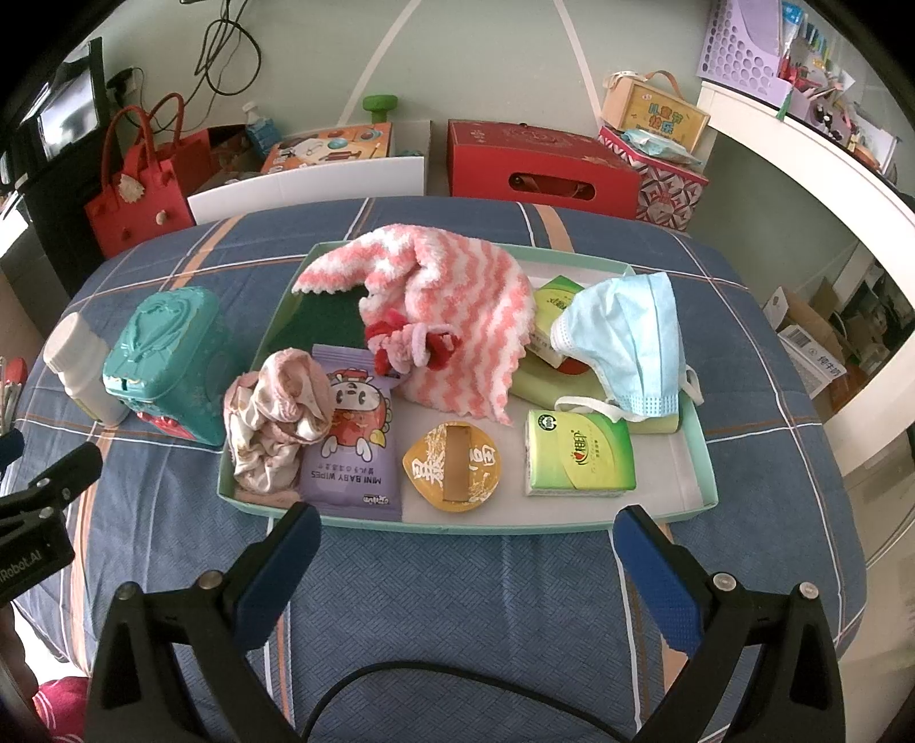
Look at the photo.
(1) If x were measured leftward from the right edge, which of the blue face mask and the image centre would have the higher x, the object or the centre?
Solution: the centre
(2) Sweeping the blue face mask closer to the round yellow packet located at [455, 463]: fingers go on which side of the blue face mask, right or left, in the camera view?
Solution: right
(3) If the robot turned its wrist camera as little as possible so that the crumpled pink cloth located at [275, 418] just slipped out of view, would it turn right or left?
Solution: right
(4) Tap the tissue pack on its left side, camera view. Does the tissue pack end up closer or farther, relative to the red-and-pink scrunchie?
Solution: farther
